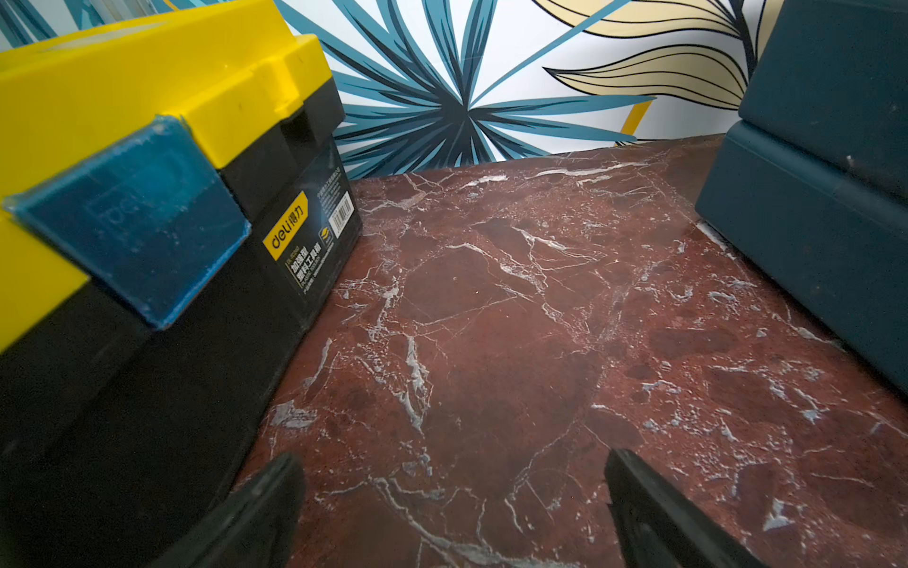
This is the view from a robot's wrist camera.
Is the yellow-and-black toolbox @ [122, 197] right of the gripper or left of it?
left

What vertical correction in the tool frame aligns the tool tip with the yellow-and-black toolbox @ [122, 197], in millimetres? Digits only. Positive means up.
62

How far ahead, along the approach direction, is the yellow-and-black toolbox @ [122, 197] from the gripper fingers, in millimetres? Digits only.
54

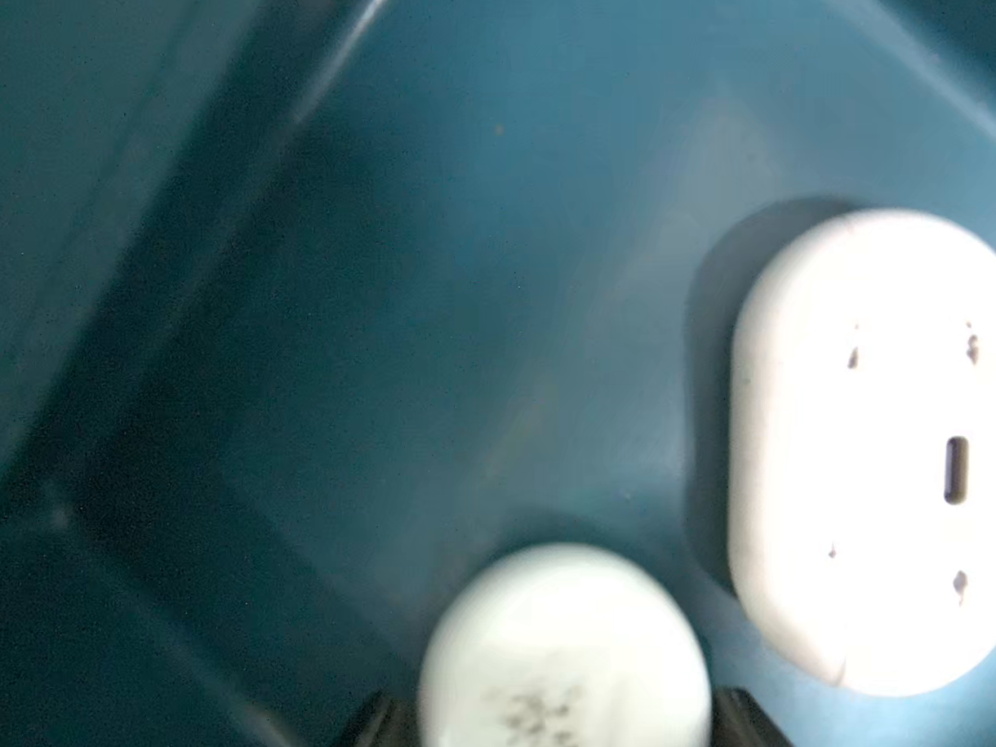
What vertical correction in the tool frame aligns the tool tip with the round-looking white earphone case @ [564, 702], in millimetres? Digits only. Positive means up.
11

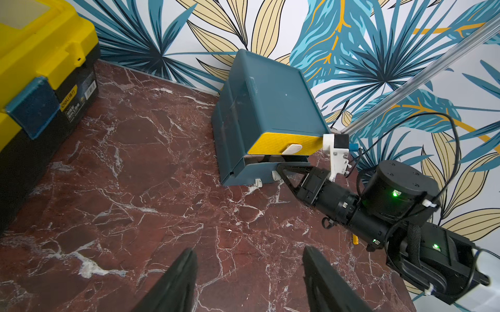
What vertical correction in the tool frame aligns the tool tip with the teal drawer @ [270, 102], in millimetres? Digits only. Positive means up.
19

